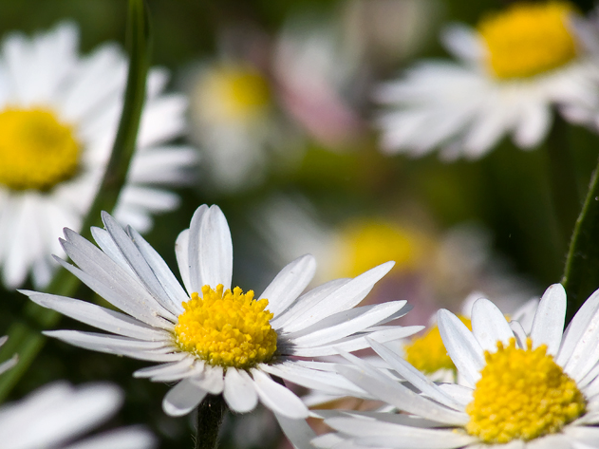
**Give me the direct distance from the white daisy petal at (460,347) to the yellow pollen disc at (522,396). (Unit: inches) Digits only.**
0.3

**Please report the distance between the lens and the point at (504,393). (Unit: inches) Digits only.**
3.1

**Is the separation between the daisy head in profile at (222,322) and the camera under 6 inches?**
yes

**Find the distance between the yellow pollen disc at (522,396) and the camera. (Unit: inches) Digits only.**
3.1

**Calculate the distance from the daisy head in profile at (222,322) to the point at (504,393). (Unit: inches) Digits only.**
0.7

